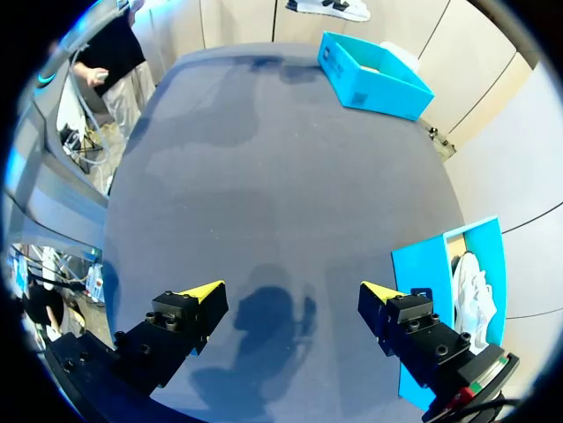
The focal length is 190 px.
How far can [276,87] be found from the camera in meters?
0.466

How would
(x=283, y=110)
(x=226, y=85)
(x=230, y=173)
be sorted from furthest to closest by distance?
1. (x=226, y=85)
2. (x=283, y=110)
3. (x=230, y=173)

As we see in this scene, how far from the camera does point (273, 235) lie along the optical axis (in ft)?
1.046

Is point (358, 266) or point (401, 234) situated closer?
point (358, 266)

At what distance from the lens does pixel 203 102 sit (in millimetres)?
434

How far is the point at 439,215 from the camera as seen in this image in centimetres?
35.5

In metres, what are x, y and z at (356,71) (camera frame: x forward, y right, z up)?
(0.335, 0.179, 0.352)

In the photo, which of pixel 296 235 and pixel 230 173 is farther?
pixel 230 173

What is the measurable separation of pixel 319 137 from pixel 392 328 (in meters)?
0.408

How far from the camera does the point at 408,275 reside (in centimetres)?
26.2

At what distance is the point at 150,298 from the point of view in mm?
261

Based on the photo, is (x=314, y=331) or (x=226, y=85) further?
(x=226, y=85)

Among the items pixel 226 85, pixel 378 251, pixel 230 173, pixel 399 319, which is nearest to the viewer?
pixel 399 319

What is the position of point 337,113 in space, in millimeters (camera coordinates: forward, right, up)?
(440, 148, 268)

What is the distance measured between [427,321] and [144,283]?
1.344 ft

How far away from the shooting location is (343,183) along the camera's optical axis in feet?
1.190

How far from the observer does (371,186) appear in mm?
365

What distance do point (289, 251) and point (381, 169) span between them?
28.6 cm

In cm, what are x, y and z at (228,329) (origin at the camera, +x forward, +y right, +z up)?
(25.8, -9.2, -19.7)

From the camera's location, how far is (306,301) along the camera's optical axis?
28.2cm

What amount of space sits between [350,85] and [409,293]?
19.90 inches

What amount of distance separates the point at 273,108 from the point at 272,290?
423 millimetres

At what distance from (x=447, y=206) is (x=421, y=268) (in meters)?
0.300
